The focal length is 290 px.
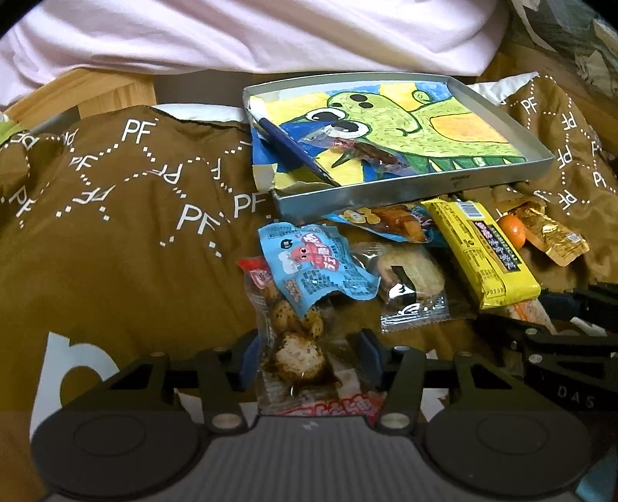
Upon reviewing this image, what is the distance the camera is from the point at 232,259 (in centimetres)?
19.7

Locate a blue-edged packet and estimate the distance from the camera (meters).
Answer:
(390, 224), 0.201 meters

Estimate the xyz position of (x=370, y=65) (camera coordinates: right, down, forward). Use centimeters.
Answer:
(9.2, -28.5, 36.4)

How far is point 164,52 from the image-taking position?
259 millimetres

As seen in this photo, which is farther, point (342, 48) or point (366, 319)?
point (342, 48)

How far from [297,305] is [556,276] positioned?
0.228m

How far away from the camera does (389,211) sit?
209 millimetres

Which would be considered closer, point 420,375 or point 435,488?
point 435,488

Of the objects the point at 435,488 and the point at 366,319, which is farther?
the point at 366,319

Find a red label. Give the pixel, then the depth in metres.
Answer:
(262, 278), 0.179 metres

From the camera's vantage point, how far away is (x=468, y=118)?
1.146 ft

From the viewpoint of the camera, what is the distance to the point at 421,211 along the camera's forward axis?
8.25 inches

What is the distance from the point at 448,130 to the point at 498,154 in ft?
0.242

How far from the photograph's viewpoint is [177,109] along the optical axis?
29.9 centimetres

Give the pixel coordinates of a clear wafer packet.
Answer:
[410, 282]

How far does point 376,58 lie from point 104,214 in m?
0.410

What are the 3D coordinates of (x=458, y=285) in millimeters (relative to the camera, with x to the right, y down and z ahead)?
(99, 22, 172)

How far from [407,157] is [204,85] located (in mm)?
291

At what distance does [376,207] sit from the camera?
221 millimetres

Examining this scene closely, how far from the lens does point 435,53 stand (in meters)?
0.373

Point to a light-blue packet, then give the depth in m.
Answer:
(317,267), 0.170 m
